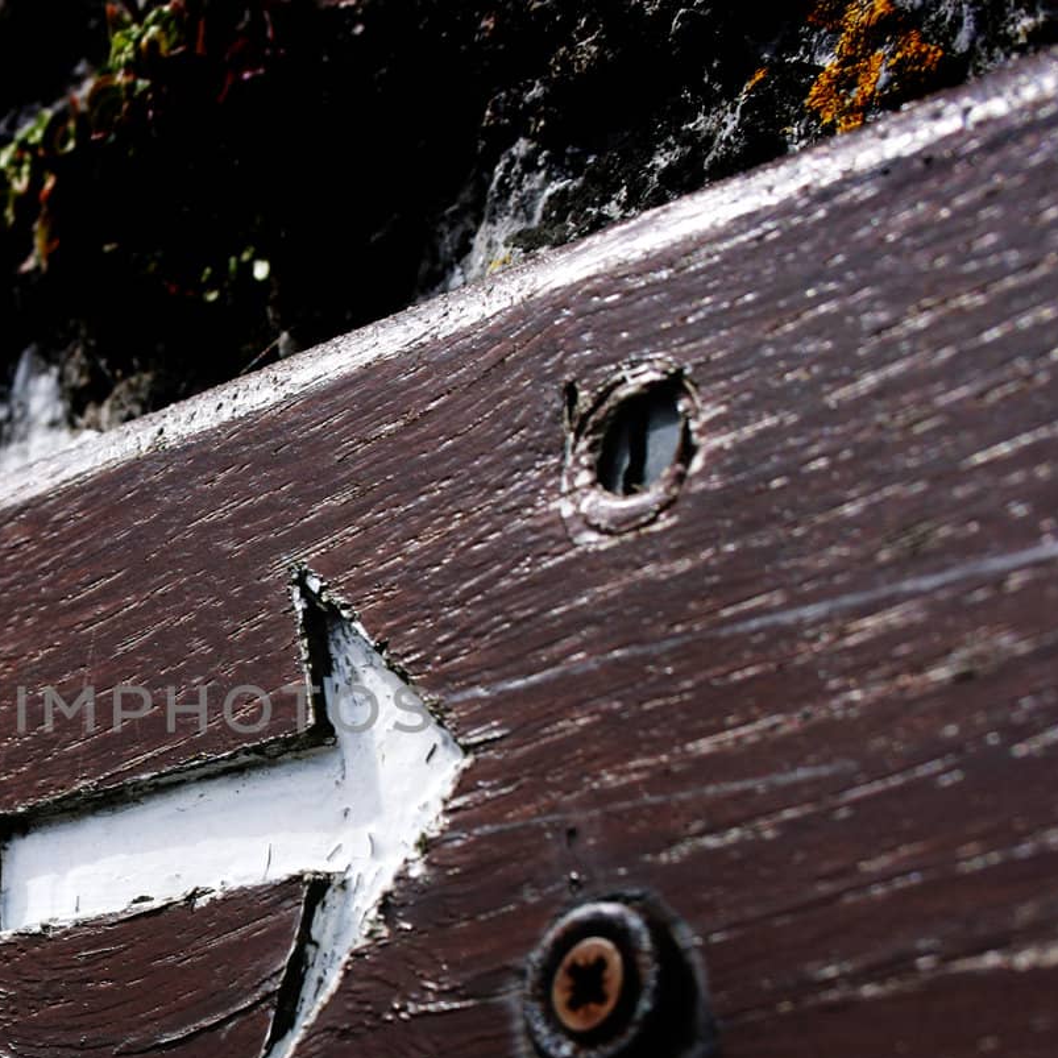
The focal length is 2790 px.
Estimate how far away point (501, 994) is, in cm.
24.3
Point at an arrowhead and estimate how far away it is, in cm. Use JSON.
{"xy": [374, 800], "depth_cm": 25.8}
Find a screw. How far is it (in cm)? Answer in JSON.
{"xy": [608, 990], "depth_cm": 23.4}
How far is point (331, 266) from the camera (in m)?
0.312
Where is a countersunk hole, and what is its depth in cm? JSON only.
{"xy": [629, 447], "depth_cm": 24.5}
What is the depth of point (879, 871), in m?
0.222
